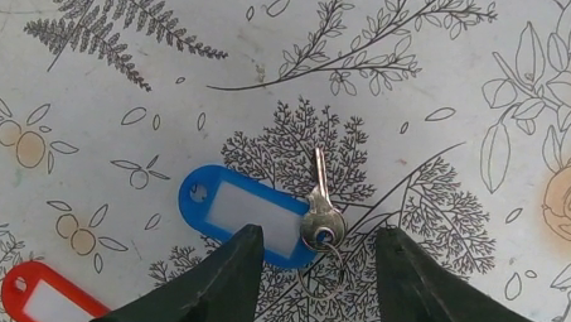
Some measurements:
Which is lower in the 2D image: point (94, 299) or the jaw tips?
In the 2D image, point (94, 299) appears lower than the jaw tips.

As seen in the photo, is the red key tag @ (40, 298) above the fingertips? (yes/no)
No.

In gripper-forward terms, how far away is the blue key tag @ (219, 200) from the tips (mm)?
The blue key tag @ (219, 200) is 14 mm ahead.

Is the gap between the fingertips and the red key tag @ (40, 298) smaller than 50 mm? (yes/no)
No.

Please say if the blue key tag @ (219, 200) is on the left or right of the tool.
My answer: left.

